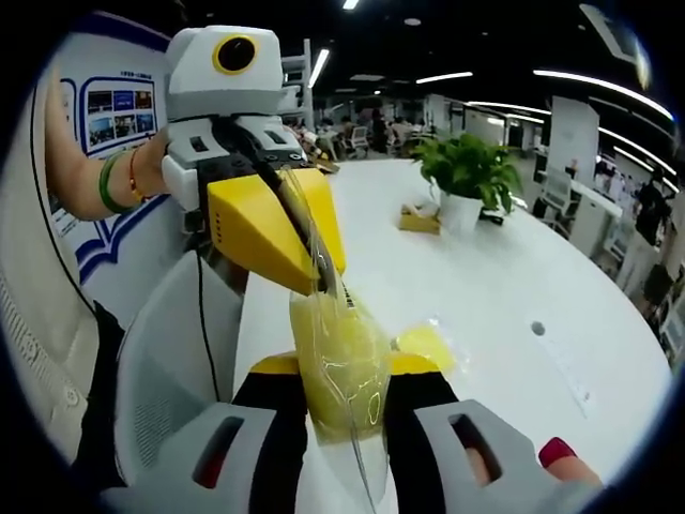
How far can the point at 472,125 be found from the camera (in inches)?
165.44

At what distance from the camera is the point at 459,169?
530 mm

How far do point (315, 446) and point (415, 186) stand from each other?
3.836 ft

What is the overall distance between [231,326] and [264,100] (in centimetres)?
43.4

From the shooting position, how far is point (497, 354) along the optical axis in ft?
1.031

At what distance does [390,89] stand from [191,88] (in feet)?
20.142

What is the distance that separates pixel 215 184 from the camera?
6.7 centimetres

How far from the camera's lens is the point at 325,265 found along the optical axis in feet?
0.217

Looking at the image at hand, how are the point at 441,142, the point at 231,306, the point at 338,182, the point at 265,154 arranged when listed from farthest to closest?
the point at 338,182 → the point at 441,142 → the point at 231,306 → the point at 265,154

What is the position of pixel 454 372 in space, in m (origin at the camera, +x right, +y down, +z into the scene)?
(0.182, 0.198, 0.306)

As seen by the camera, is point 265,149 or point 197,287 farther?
point 197,287

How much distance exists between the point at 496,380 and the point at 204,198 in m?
0.438

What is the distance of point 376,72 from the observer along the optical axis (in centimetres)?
428.4

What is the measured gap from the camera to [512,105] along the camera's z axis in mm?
3353

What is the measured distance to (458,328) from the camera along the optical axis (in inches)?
15.03

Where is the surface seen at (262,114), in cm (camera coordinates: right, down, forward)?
(-5.8, -9.9, 13.1)

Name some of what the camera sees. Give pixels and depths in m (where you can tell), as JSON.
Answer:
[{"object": "grey chair", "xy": [162, 364]}, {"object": "white table", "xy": [503, 289], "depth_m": 0.452}, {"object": "potted plant", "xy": [466, 171], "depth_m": 0.535}, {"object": "small yellow box", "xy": [419, 223], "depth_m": 0.681}, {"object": "clear plastic bag", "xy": [337, 358]}]

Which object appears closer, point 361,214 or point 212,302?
point 212,302
